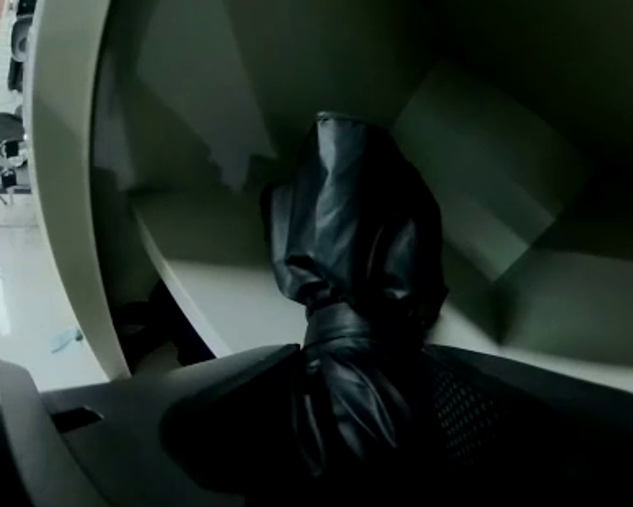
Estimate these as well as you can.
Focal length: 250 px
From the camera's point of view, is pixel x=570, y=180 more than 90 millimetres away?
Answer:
yes
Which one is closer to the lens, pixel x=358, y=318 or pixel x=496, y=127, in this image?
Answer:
pixel x=358, y=318
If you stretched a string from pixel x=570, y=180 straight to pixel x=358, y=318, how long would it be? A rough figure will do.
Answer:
roughly 331 millimetres
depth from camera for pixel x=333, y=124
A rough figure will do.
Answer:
roughly 74 millimetres
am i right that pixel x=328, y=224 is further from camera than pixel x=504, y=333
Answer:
no
